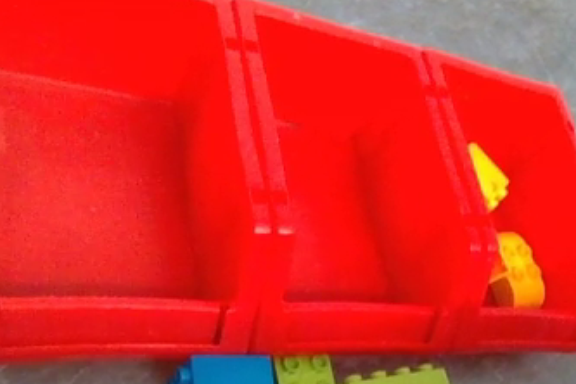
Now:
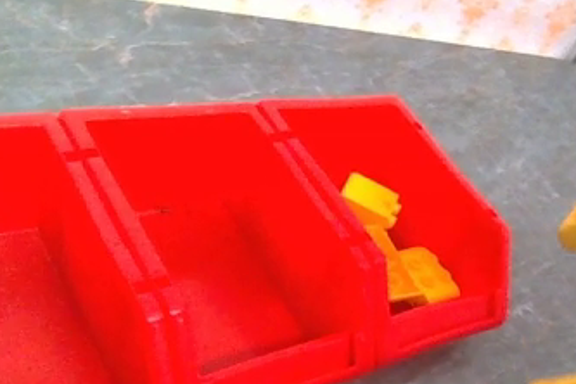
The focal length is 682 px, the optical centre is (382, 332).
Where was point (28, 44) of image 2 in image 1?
out of view
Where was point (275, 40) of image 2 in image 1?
out of view
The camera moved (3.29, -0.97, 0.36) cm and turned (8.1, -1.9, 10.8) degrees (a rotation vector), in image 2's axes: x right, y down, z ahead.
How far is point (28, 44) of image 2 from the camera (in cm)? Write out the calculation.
In image 1: out of view, so can't triangulate
Depth ≈ 49.5 cm
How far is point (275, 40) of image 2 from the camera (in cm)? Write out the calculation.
In image 1: out of view, so can't triangulate
Depth ≈ 63.2 cm
